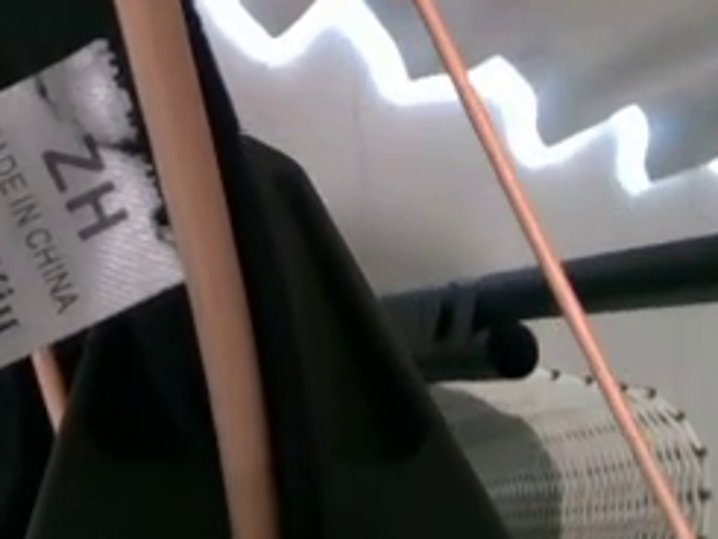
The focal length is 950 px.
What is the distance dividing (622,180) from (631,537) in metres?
0.685

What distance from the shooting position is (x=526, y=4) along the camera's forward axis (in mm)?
1120

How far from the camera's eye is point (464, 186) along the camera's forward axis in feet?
4.279

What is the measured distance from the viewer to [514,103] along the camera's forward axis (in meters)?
1.350

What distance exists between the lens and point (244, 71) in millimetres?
1166

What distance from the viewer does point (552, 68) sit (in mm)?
1266

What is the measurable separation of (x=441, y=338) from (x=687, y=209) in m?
1.154

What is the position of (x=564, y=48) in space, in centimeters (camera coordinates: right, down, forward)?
(24.0, -27.0, 121.3)

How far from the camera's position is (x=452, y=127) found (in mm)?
1300

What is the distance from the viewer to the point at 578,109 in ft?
4.406

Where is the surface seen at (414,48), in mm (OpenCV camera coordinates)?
(67, -284, 1245)

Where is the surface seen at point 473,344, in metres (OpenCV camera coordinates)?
(0.043, 0.030, 0.406)

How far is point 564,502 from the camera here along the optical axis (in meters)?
0.946

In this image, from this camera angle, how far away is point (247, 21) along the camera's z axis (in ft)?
3.781
